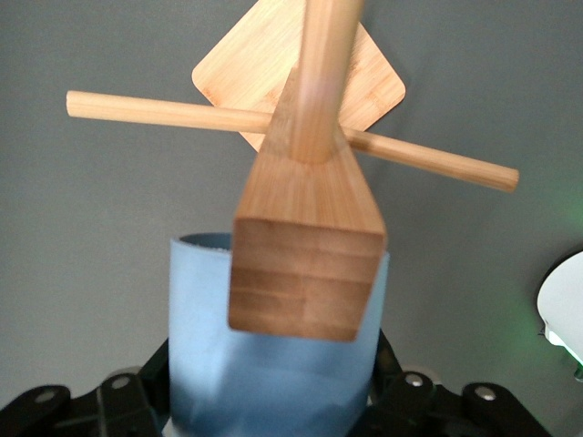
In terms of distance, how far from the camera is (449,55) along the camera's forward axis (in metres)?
0.35

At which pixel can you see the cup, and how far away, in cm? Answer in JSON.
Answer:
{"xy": [274, 363], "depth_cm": 9.7}

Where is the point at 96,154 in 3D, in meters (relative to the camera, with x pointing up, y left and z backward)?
(0.075, 0.226, -0.400)

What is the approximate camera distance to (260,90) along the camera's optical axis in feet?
1.17

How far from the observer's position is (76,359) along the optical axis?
55.3cm

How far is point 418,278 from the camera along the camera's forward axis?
47.1 centimetres

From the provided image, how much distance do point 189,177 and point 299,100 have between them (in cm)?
35.8

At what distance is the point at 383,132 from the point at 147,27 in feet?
0.86

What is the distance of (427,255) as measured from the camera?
0.45m

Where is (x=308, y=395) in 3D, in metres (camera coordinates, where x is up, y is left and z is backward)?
(-0.050, -0.004, -0.099)

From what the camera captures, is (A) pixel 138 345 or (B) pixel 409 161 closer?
(B) pixel 409 161

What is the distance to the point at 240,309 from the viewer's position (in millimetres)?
67

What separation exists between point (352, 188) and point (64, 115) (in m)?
0.42

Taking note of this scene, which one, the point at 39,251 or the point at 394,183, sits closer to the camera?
the point at 394,183

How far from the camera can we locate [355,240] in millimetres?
61

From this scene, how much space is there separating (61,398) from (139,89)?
33.9 cm

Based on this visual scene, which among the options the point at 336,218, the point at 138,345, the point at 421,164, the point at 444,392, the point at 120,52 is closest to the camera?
the point at 336,218

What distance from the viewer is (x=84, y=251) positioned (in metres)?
0.46
